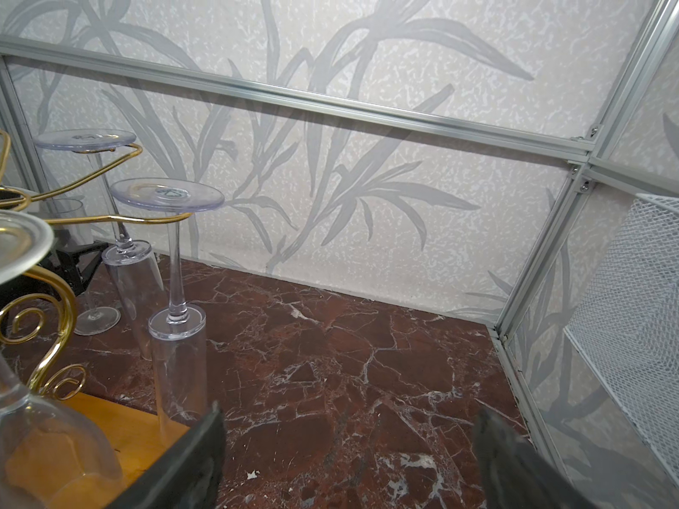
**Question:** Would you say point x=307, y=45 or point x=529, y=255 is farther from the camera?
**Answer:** point x=529, y=255

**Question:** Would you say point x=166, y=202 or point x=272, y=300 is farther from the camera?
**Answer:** point x=272, y=300

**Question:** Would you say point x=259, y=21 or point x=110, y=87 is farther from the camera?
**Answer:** point x=110, y=87

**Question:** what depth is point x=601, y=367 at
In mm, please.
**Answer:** 321

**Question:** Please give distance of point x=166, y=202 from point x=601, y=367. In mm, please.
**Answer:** 463

